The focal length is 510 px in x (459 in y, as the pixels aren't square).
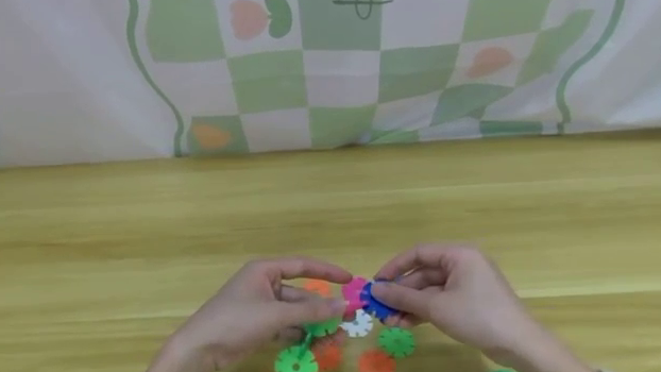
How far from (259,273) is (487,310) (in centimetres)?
16.4

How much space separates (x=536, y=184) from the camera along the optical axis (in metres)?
0.620

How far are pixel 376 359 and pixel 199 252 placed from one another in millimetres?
230

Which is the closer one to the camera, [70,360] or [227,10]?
[70,360]

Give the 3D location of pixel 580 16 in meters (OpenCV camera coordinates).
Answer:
(0.268, -0.203, 0.559)

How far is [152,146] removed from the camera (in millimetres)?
670

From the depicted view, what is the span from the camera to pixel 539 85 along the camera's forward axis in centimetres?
63.4

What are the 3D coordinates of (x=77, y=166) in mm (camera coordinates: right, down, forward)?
(-347, -30, 677)

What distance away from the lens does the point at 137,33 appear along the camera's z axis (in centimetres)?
52.3

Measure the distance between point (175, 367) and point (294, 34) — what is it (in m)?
0.379

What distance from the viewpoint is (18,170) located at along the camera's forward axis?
66.3 centimetres

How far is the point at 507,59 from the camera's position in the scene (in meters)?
0.581

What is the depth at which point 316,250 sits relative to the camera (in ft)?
1.825

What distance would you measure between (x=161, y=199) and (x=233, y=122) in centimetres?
14.0

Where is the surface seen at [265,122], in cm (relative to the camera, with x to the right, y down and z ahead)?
(-8.3, -8.8, 63.3)

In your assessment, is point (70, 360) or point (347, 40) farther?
point (347, 40)

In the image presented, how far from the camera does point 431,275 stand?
398mm

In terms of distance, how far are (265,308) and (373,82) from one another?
1.093 feet

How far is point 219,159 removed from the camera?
69.0 centimetres

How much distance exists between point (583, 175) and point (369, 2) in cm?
35.2
